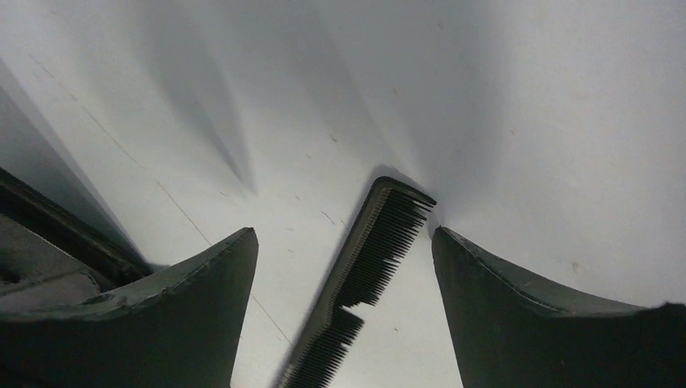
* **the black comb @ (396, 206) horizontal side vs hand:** Right.
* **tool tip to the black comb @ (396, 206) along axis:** 0.9 cm.
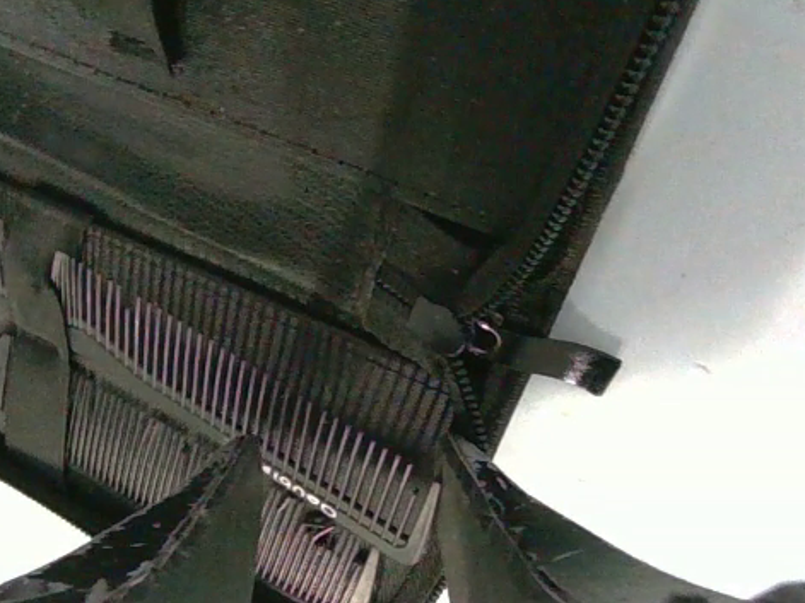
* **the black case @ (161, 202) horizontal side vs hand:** Left.
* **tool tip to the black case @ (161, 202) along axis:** 3.9 cm.
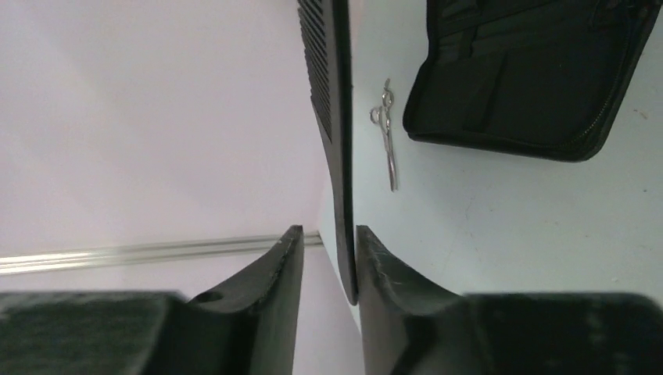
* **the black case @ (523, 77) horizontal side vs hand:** Right.
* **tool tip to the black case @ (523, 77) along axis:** 15.8 cm.
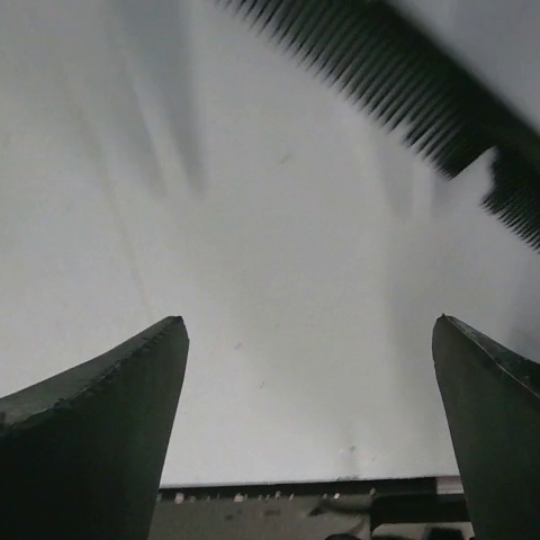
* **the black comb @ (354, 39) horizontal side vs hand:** Right.
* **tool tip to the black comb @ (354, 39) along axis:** 5.9 cm.
